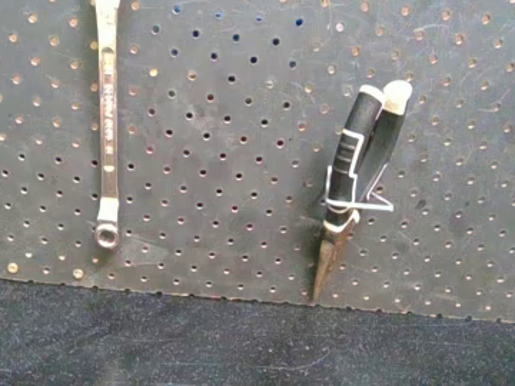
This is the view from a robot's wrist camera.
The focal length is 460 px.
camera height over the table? Approximately 22.9cm.
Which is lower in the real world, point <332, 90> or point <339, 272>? Point <339, 272>.
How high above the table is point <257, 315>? Approximately 0.0cm.
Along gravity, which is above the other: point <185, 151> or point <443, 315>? Point <185, 151>.
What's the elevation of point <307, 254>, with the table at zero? Approximately 4.7cm.
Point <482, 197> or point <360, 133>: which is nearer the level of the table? Point <482, 197>.
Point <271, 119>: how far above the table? Approximately 14.8cm.
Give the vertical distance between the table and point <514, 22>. Approximately 22.2cm.
